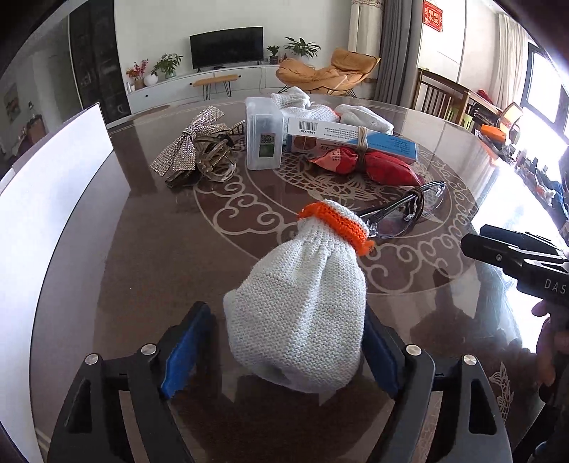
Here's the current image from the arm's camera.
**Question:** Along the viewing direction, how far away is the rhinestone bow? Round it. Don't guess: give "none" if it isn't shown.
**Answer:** approx. 16 cm

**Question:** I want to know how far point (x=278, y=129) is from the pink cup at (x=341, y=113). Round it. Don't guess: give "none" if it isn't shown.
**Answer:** none

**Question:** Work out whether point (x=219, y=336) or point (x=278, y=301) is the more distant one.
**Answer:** point (x=219, y=336)

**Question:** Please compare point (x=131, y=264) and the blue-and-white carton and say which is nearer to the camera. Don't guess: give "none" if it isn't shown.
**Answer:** point (x=131, y=264)

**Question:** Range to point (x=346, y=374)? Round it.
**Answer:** approx. 7 cm

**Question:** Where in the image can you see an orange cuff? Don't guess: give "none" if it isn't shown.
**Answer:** (x=336, y=222)

